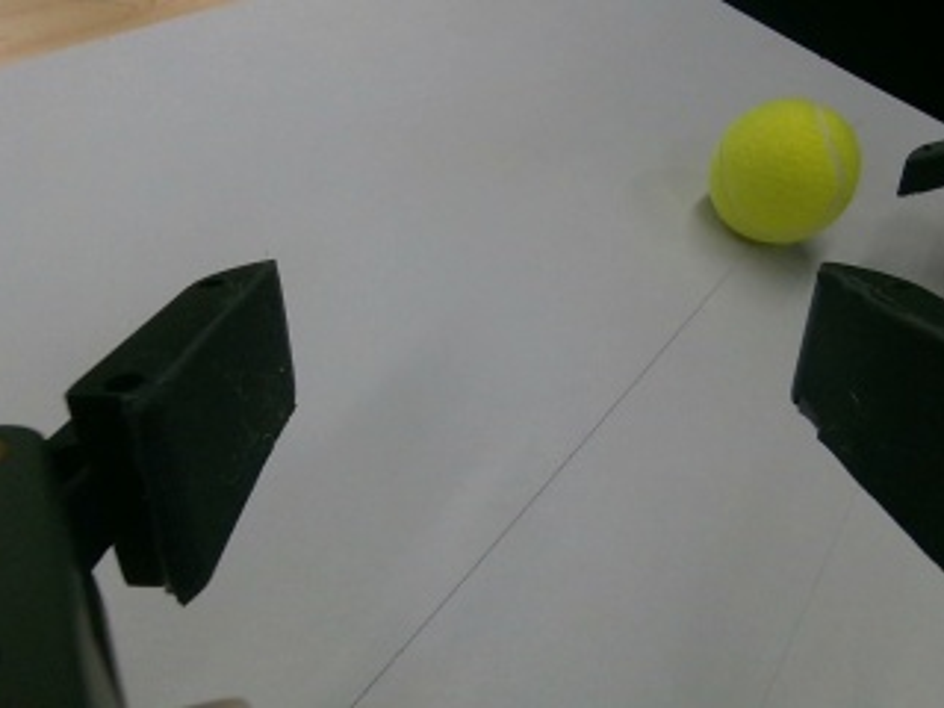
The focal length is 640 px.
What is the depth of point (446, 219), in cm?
28.5
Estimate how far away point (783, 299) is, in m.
0.307
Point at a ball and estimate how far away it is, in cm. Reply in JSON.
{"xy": [783, 169], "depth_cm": 28.1}
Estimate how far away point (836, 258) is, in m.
0.338
